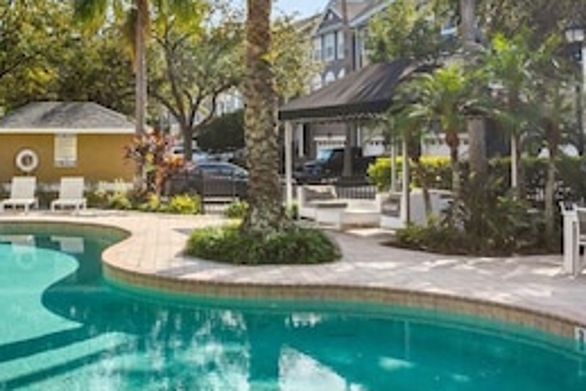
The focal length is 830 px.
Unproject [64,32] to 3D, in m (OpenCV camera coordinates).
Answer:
(-8.51, -6.06, 29.74)

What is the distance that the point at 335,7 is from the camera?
174 ft

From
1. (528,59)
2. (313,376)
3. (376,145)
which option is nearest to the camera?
(313,376)

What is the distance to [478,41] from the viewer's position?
1736cm

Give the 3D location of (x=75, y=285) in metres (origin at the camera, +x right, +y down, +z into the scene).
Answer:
(-3.29, 1.39, 12.41)

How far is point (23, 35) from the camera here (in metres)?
28.1

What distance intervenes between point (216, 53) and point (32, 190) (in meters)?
16.4

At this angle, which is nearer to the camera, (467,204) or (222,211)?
(467,204)

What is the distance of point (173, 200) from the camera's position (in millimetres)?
22266

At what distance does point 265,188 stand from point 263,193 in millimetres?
81

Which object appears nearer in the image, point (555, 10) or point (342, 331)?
point (342, 331)

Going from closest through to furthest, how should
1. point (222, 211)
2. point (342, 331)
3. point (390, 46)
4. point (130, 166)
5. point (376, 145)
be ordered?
point (342, 331) < point (222, 211) < point (130, 166) < point (390, 46) < point (376, 145)

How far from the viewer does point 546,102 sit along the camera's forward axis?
45.2ft

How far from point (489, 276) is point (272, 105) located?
3959 millimetres

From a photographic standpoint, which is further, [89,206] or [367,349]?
[89,206]

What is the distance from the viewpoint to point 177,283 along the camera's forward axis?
11409 mm

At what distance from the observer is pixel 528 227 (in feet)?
48.7

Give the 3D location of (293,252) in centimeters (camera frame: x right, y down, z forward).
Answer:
(-4, 86, 1324)

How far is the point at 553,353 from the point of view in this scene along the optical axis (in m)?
9.08

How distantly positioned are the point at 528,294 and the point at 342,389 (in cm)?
353

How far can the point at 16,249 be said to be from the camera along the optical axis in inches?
634

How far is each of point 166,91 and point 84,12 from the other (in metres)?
16.0

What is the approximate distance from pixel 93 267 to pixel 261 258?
10.1ft
